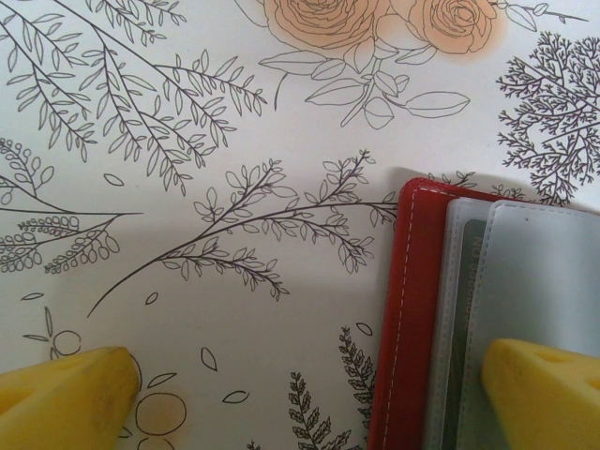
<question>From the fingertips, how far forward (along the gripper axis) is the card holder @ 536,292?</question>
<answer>about 0.4 in</answer>
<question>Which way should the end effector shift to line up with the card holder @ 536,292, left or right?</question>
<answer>right</answer>
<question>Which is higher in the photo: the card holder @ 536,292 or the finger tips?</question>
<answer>the card holder @ 536,292</answer>
